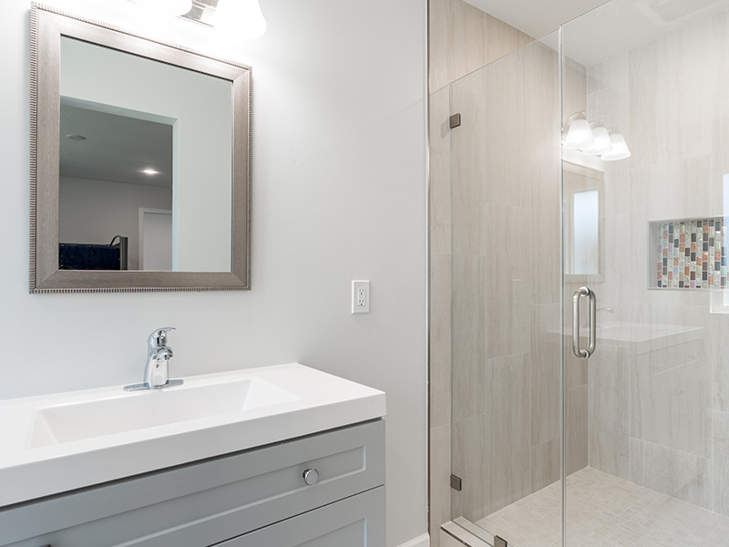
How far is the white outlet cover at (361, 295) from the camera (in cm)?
162.2
